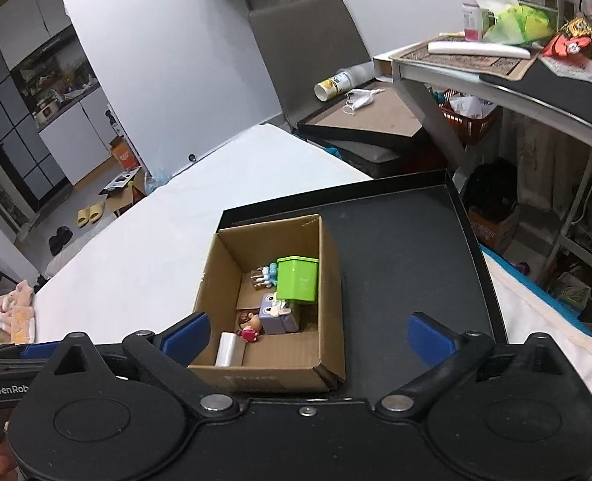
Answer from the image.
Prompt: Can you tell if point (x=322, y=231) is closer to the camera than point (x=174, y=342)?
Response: no

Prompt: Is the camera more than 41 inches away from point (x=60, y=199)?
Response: yes

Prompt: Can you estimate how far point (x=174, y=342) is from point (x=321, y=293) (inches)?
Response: 8.9

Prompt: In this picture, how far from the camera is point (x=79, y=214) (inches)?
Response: 71.4

